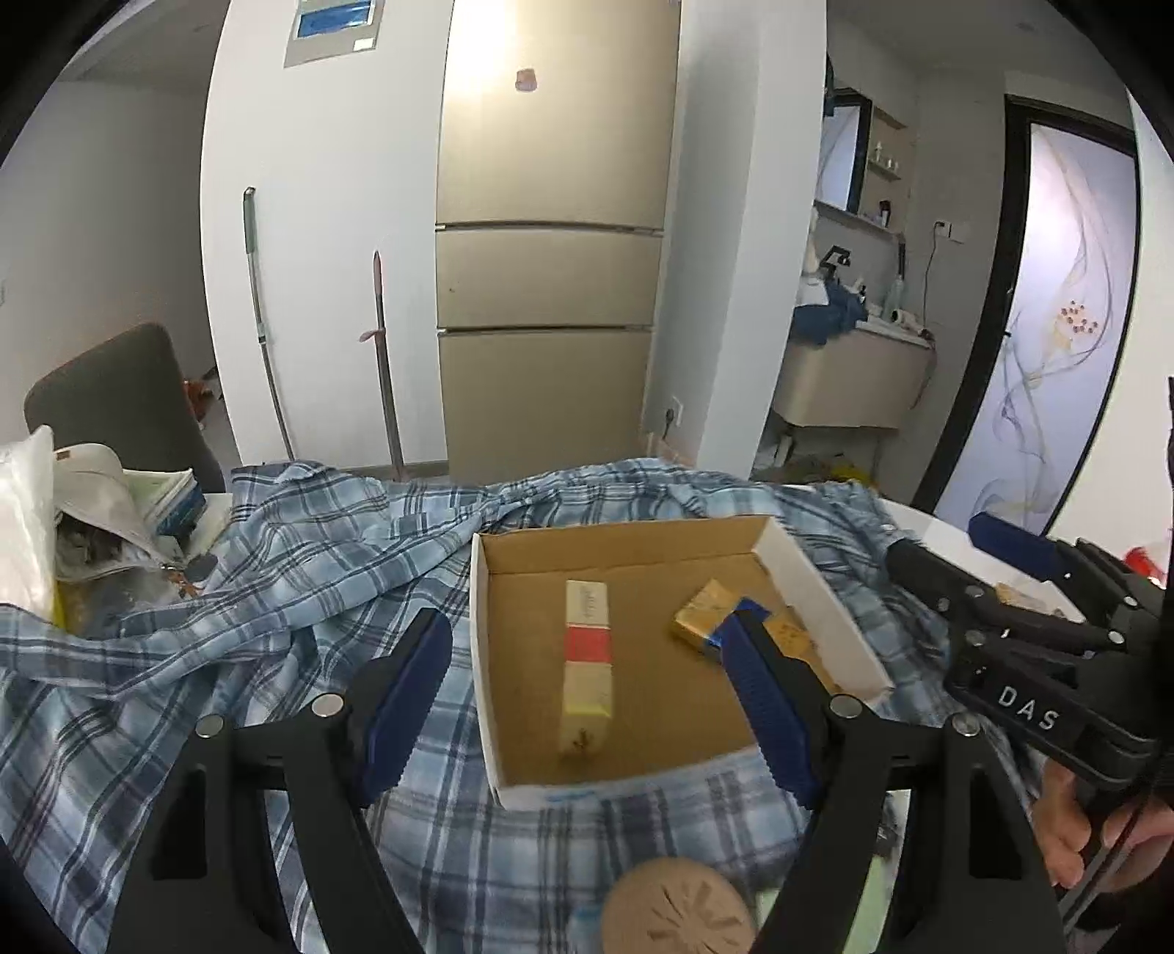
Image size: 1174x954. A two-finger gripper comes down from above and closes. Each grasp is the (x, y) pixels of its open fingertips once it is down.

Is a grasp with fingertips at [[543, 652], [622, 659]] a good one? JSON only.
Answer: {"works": true}

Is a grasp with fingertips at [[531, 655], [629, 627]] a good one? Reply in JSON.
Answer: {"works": true}

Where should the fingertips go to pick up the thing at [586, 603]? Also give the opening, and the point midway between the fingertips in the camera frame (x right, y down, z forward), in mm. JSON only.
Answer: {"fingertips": [[543, 671], [621, 675]], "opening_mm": 44, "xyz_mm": [-2, 99, 237]}

